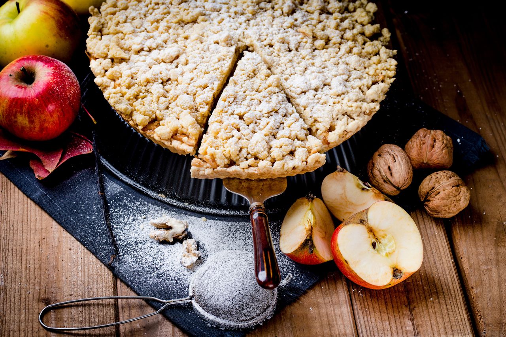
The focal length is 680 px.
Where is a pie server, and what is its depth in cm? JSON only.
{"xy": [260, 224], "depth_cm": 52.3}
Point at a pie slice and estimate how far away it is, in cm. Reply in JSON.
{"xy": [255, 130], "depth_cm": 54.6}
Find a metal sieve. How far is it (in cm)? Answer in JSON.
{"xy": [210, 295], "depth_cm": 54.9}
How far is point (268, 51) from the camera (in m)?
0.585
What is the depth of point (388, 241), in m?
0.541
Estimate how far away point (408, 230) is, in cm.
53.9
